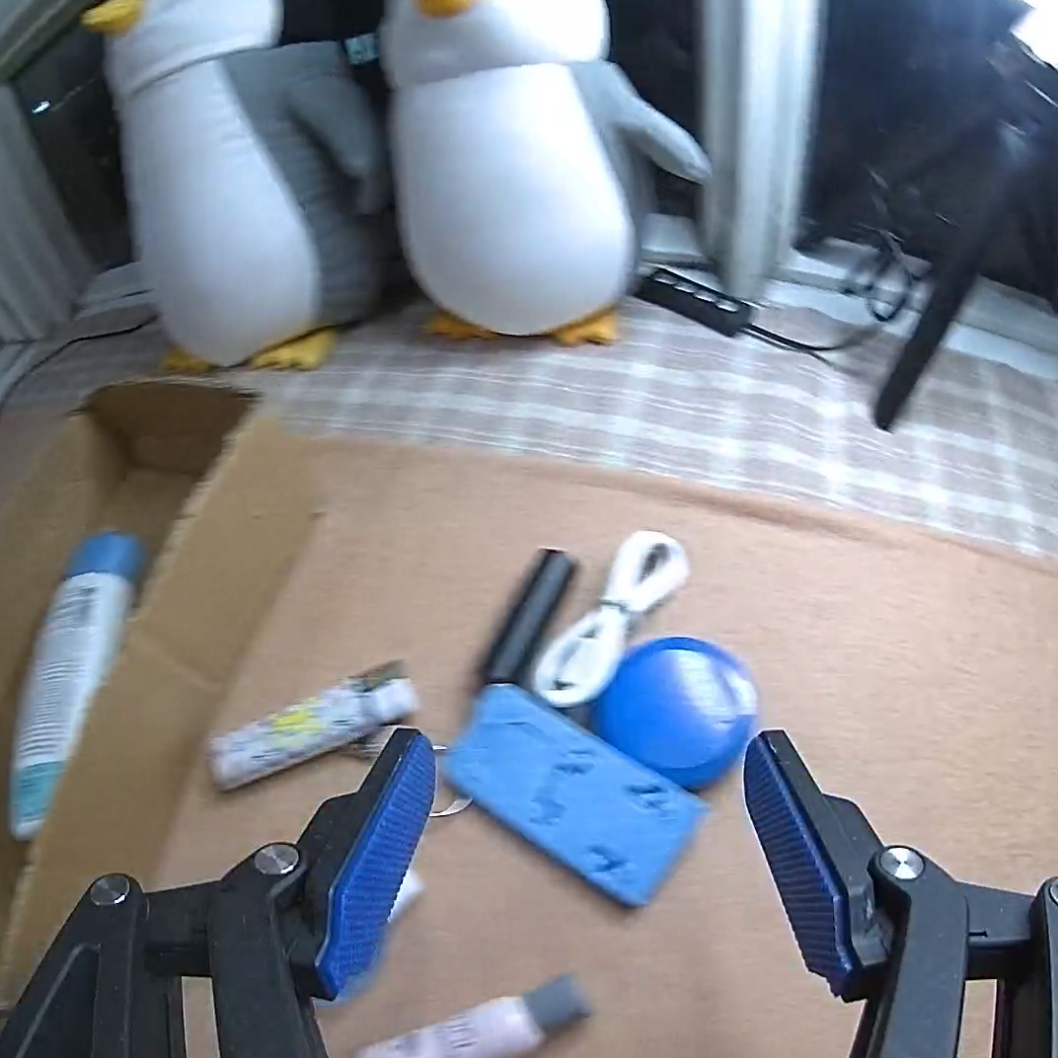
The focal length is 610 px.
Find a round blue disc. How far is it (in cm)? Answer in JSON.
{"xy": [680, 706], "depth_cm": 18.4}
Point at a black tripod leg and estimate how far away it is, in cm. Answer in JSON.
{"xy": [1015, 144], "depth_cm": 15.3}
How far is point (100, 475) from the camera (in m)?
0.263
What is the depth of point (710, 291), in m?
0.306
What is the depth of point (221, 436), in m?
0.241
